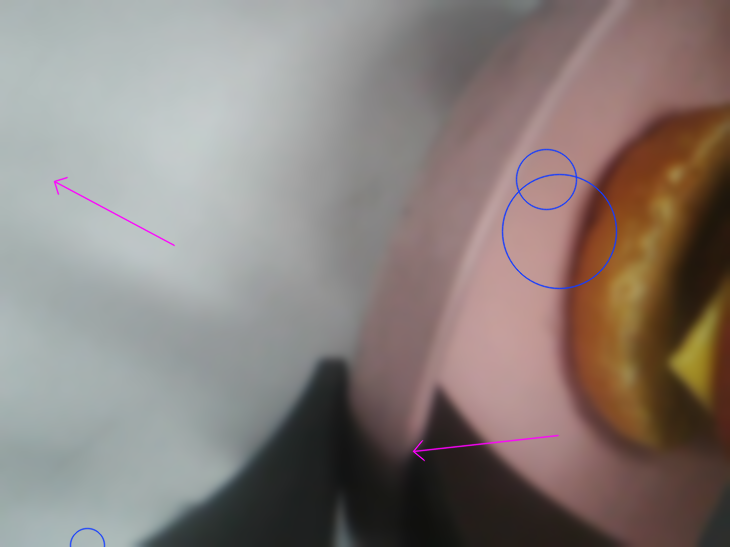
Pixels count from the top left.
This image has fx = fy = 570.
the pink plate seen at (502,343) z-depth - 139 mm
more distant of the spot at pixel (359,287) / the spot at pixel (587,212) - the spot at pixel (359,287)
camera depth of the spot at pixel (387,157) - 198 mm
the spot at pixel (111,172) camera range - 154 mm
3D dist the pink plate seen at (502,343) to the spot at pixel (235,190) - 91 mm
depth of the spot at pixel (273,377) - 211 mm
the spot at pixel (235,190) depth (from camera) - 174 mm
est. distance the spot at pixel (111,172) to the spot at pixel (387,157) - 88 mm
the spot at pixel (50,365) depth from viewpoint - 166 mm
